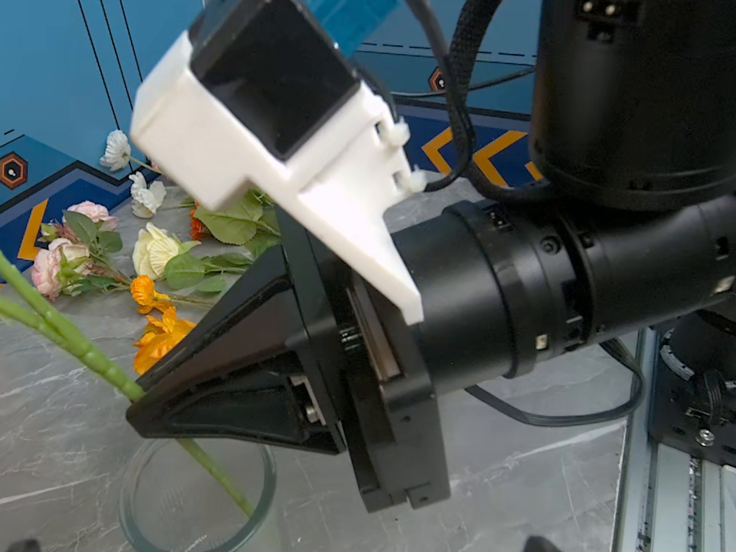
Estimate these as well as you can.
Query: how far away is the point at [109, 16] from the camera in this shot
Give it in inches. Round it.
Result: 26 in
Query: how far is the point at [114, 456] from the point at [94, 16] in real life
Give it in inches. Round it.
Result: 23 in
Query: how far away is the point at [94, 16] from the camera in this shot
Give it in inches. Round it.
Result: 26 in
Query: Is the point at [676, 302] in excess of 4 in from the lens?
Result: yep
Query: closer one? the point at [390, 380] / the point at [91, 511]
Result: the point at [390, 380]
